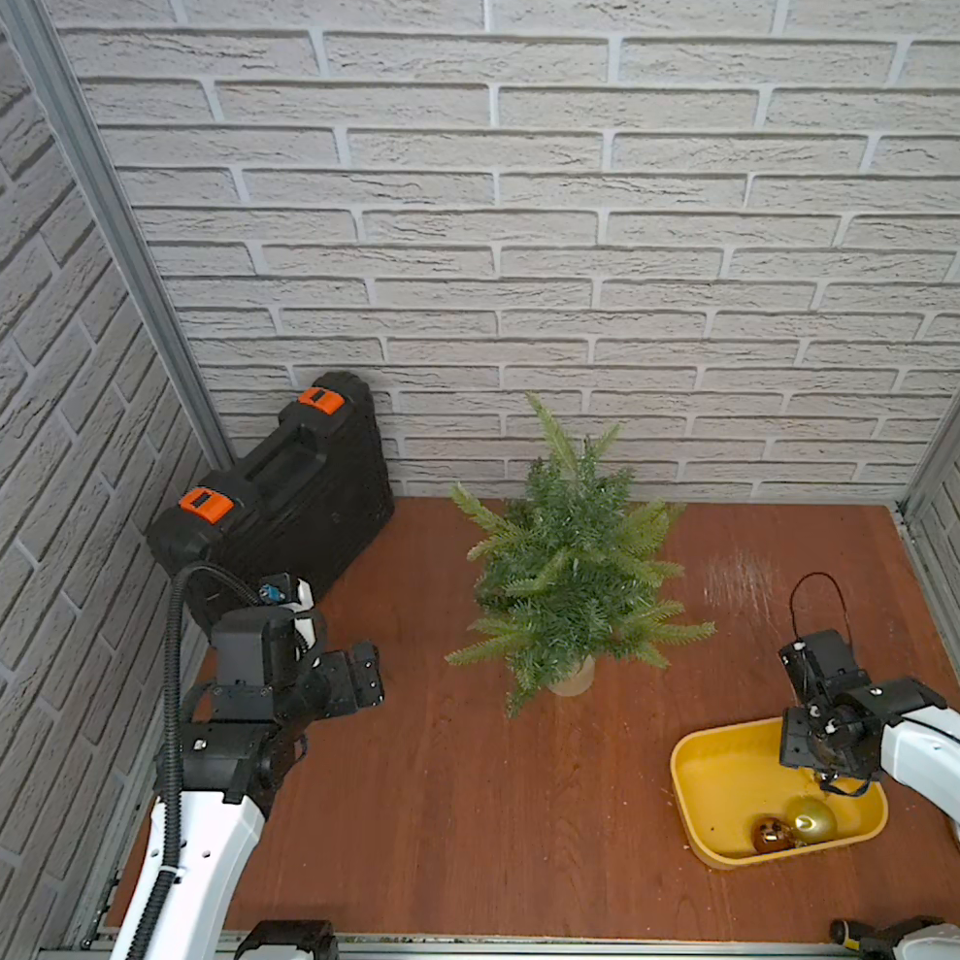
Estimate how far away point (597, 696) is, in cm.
99.7
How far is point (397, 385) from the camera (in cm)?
109.7
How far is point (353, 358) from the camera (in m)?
1.062
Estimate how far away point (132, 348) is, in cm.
94.4
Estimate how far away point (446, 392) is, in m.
1.111
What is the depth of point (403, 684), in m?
1.005
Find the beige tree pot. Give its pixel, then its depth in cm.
(582, 678), 97.0 cm
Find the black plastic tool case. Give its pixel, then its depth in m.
(301, 499), 0.935 m
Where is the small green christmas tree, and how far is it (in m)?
(562, 580), 0.828 m
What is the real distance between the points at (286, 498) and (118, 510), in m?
0.214
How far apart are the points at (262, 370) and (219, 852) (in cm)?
80.5
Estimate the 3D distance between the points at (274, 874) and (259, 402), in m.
0.702
